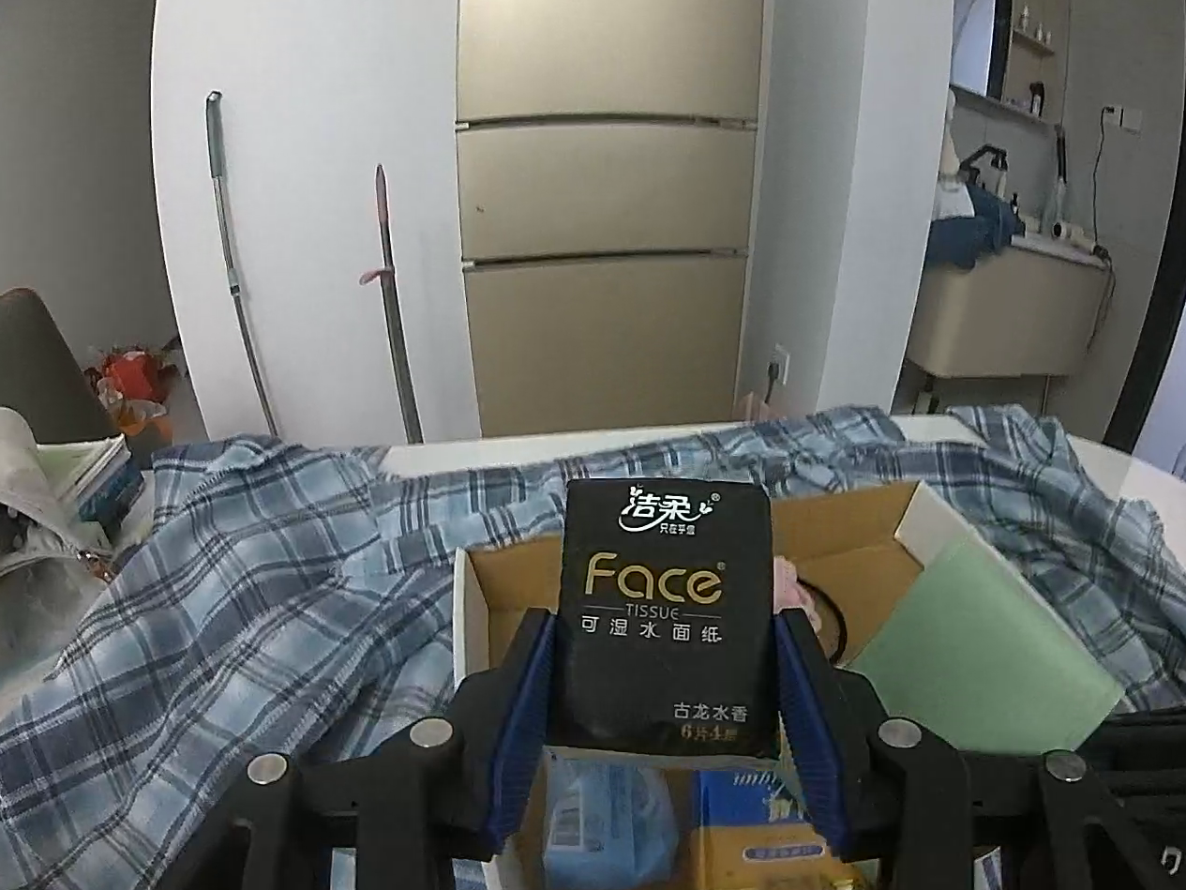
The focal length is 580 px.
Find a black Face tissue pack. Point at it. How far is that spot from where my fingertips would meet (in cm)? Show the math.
Where the fingertips would meet: at (664, 624), depth ≈ 13.1 cm
Black Face tissue pack: at (668, 601), depth ≈ 11.5 cm
Forward = object depth − fingertip depth = 11.5 − 13.1 = -1.6 cm
Right of the fingertips ≈ 0.1 cm
Down from the fingertips ≈ -0.9 cm
Total distance = √(forward² + right² + down²) = √((-1.6)² + 0.1² + (-0.9)²) = 1.8 cm
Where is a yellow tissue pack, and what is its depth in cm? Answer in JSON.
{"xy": [770, 852], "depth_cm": 14.9}
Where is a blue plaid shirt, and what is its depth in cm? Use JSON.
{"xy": [199, 686], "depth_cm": 17.3}
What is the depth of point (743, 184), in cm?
94.1
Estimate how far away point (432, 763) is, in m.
0.069
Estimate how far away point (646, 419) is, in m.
1.160
